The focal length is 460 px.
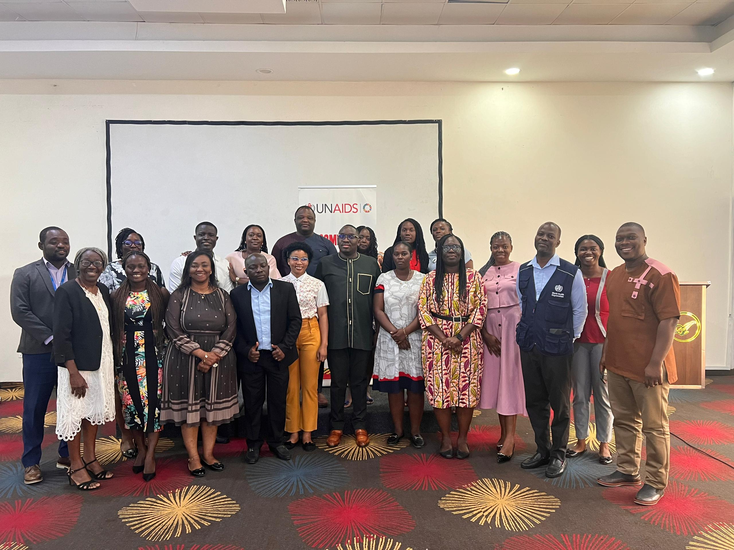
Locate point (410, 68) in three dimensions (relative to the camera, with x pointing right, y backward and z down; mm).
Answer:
(498, -5305, -2389)

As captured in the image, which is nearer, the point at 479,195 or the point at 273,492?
the point at 273,492

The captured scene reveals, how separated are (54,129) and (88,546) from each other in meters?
5.12

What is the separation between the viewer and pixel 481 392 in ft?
11.4

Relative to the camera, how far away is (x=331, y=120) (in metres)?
5.74

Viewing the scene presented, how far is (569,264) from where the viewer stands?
10.4 feet

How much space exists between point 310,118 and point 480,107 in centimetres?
215

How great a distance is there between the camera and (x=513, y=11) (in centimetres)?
467

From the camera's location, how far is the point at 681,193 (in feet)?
19.3

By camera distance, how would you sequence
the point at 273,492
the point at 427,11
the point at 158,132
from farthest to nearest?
the point at 158,132
the point at 427,11
the point at 273,492

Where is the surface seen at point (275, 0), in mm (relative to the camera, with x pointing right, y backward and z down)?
(-797, -3982, -2381)

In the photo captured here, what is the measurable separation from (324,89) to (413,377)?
12.8 ft

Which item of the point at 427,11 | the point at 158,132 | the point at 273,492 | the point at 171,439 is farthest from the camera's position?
the point at 158,132

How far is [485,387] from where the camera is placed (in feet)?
11.4

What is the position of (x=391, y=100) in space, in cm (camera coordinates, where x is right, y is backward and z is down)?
(30, -575, -218)

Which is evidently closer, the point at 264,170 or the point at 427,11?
the point at 427,11

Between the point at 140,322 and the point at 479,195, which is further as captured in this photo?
the point at 479,195

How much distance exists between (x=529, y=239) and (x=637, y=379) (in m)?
3.29

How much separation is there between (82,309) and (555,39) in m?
5.15

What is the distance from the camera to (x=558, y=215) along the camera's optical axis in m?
5.87

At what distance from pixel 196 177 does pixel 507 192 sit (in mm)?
3915

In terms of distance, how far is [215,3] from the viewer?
4.02m

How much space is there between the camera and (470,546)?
2.40 metres
